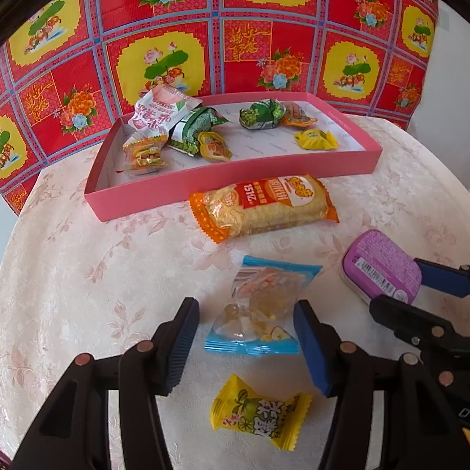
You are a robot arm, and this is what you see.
Is the orange-rimmed packet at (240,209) wider than a width of 9 cm? No.
The location of the pink-rimmed box at (114,195): how do I move the orange-rimmed packet at (240,209) there, using the camera's left/right, up/down and forward/back? Use cm. Count left and down and forward as positive. (9.7, -1.5, 0.0)
Versus the pink-rimmed box at (114,195), is the yellow candy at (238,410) further right or further left in the image? right
If the robot picked up the orange-rimmed packet, which way would it have to carry it in the image to reach the yellow candy, down or up? down
With respect to the camera, is the yellow candy moved farther or closer when it's brought to the orange-rimmed packet? farther
